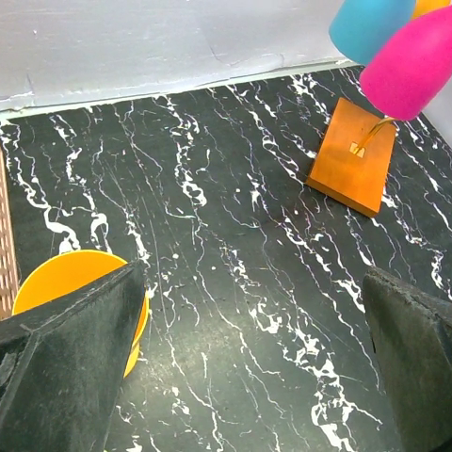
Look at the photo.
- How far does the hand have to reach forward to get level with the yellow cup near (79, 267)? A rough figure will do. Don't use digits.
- seven centimetres
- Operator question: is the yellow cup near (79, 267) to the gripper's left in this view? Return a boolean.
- true
